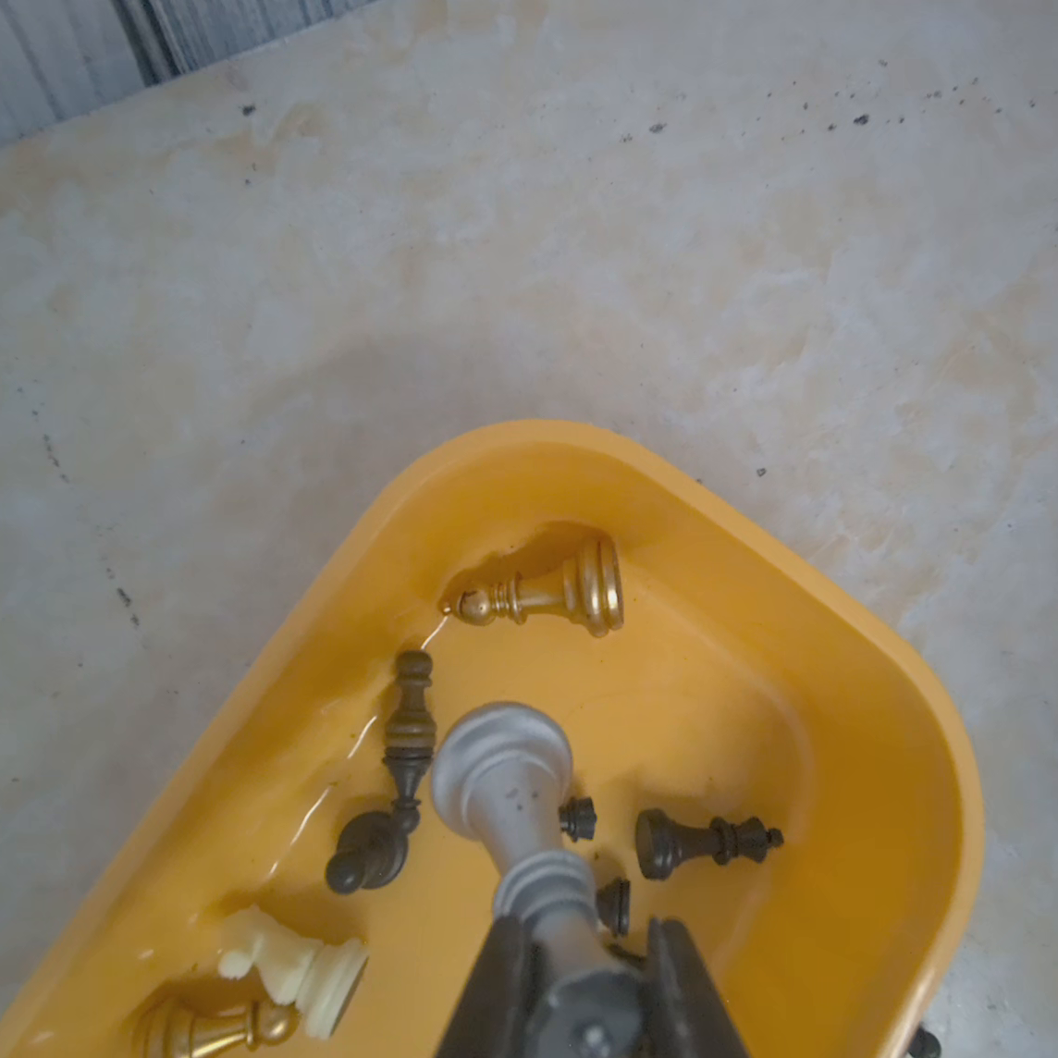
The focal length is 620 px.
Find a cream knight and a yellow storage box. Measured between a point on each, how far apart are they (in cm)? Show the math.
Cream knight: pixel (294, 963), depth ≈ 17.0 cm
Yellow storage box: pixel (953, 759), depth ≈ 14.3 cm
Offset in the image plane ≈ 17.4 cm
Depth offset = 17.0 - 14.3 = 2.7 cm
Total distance = sqrt(offset in the image plane^2 + depth offset^2) = sqrt(17.4^2 + 2.7^2) = 17.6 cm
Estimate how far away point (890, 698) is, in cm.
15.4
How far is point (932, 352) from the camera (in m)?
0.228
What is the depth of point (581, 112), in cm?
23.1
